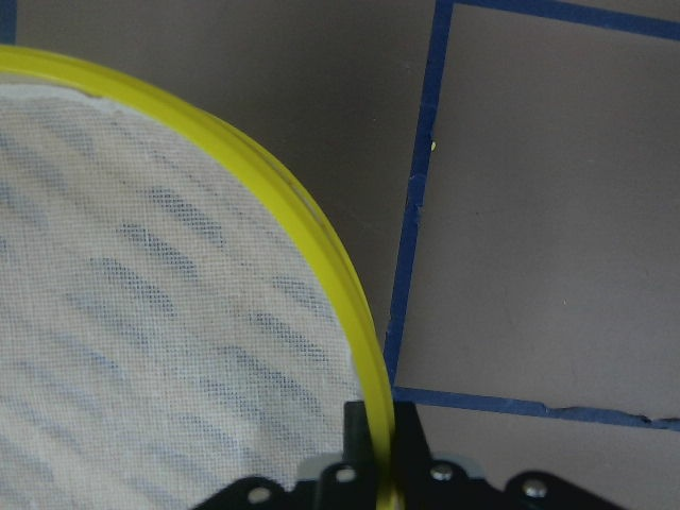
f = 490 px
The z-distance from the camera to the point at x=7, y=307 is 15.9 cm.
Of the pair the point at x=507, y=21 and the point at x=266, y=276, the one farther out is the point at x=507, y=21.
The straight-line distance between the point at x=507, y=21 and the point at x=628, y=381 is 23.5 cm.
The point at x=376, y=283 and the point at x=7, y=307 are 19.2 cm apart.
In camera coordinates, the point at x=376, y=283 has a depth of 30.1 cm.
The camera sees the point at x=628, y=381 at a depth of 31.7 cm.
Measured from the camera, the point at x=561, y=323 is 30.9 cm away.
